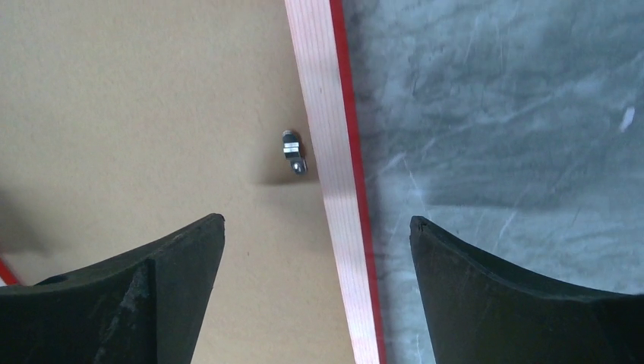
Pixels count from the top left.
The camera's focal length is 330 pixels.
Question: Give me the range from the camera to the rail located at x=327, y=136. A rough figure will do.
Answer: 141 mm

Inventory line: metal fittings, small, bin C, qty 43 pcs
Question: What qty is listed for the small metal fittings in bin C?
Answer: 43 pcs

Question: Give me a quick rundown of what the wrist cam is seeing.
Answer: Looking down between two black gripper fingers at a small shiny metal part on a flat tan surface. A long strip with a pale top and a red side runs beside the part, and past it is a scuffed grey surface. Part of another red edge shows at the far left.

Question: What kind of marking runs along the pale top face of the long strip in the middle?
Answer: Fine crosswise lines

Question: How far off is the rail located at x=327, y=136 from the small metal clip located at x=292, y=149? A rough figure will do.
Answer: 22 mm

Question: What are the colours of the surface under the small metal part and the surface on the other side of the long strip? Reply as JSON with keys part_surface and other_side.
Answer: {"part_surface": "tan", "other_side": "grey"}

